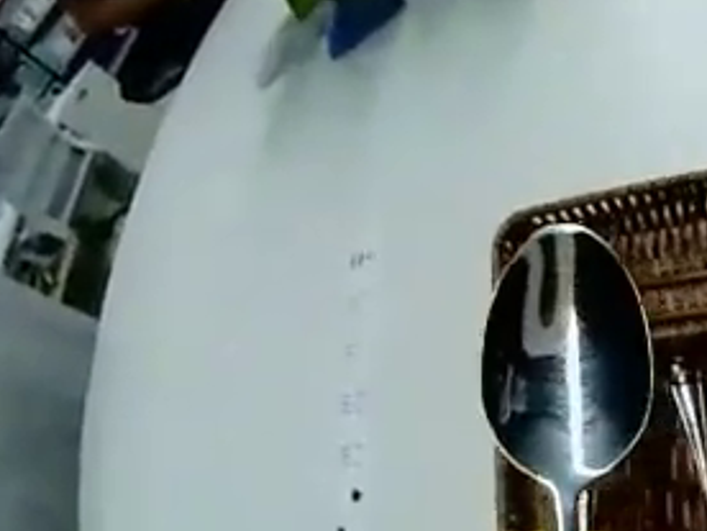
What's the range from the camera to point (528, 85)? It's about 443 millimeters away.
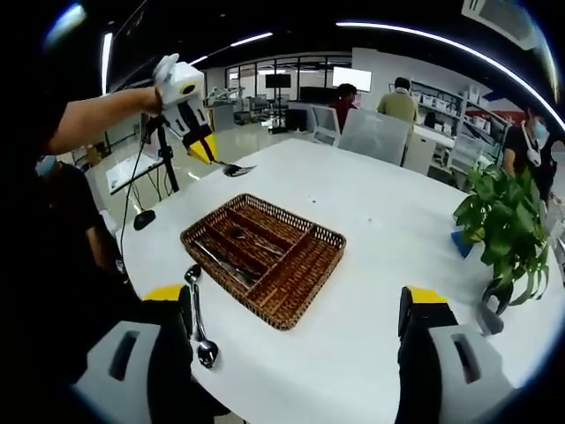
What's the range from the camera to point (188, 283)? It's about 358 millimeters away.
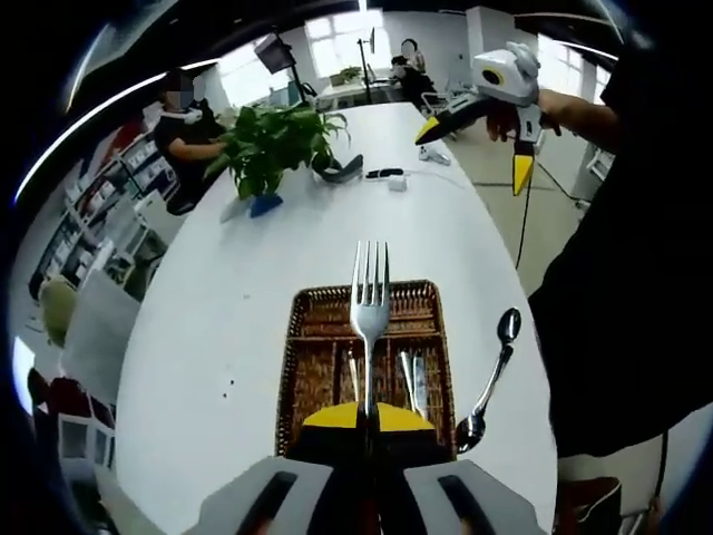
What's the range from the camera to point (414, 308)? It's about 413 millimeters away.
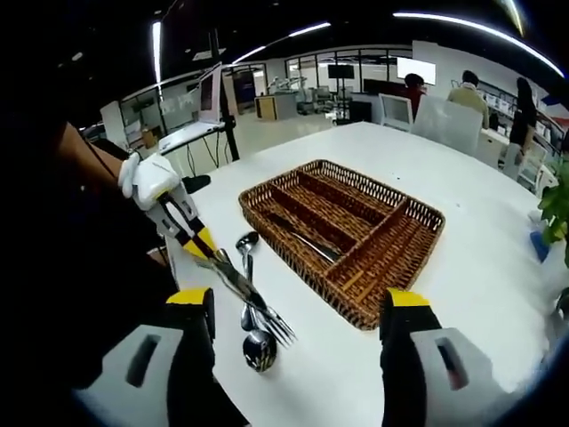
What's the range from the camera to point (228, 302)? It's about 244 millimeters away.
